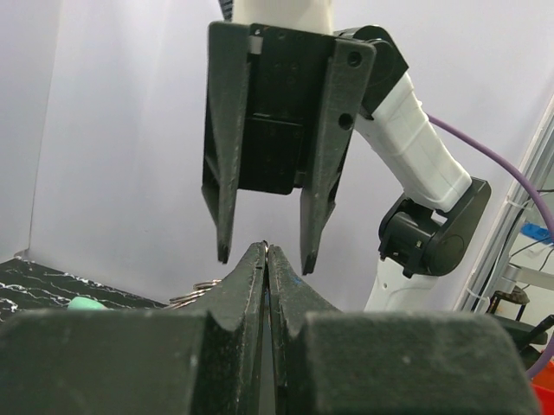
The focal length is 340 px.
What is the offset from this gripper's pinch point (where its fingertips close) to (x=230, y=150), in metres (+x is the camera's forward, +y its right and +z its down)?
(0.022, -0.018, -0.049)

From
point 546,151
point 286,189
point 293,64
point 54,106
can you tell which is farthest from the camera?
point 54,106

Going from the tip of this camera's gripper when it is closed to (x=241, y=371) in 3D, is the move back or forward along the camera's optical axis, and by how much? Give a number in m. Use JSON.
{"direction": "back", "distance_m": 0.094}

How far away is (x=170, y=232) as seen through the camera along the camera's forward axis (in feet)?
2.605

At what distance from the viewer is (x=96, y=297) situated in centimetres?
74.7

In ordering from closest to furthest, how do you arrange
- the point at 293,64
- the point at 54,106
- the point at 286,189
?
1. the point at 293,64
2. the point at 286,189
3. the point at 54,106

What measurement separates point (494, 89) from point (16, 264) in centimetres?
110.0

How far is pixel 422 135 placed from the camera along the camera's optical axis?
0.355 m

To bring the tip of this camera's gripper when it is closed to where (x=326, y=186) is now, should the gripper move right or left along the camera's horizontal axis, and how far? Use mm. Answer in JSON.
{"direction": "right", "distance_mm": 30}

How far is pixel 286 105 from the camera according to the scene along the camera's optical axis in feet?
0.662

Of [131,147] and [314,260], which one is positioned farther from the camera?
[131,147]

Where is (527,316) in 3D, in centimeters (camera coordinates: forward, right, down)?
(207.9, 159.6, 65.7)

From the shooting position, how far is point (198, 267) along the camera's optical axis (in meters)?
0.805

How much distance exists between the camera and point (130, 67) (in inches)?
28.36

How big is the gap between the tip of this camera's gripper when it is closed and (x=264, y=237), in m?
0.629

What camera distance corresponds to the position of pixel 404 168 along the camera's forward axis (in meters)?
0.371

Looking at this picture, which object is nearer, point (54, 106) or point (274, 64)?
point (274, 64)

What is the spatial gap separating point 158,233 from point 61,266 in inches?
11.32

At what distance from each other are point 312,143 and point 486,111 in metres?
0.639

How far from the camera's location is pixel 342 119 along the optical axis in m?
0.183

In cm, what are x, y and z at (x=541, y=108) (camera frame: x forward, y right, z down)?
(65.2, 52.7, -19.8)

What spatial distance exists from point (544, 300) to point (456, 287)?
184.4 centimetres

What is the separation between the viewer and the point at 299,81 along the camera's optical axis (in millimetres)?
195

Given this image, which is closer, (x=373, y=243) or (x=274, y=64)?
(x=274, y=64)

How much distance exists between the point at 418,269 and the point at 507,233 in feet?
1.344

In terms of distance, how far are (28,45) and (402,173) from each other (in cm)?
76.4

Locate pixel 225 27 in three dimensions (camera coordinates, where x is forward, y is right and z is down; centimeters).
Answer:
(17.1, -2.3, -9.3)
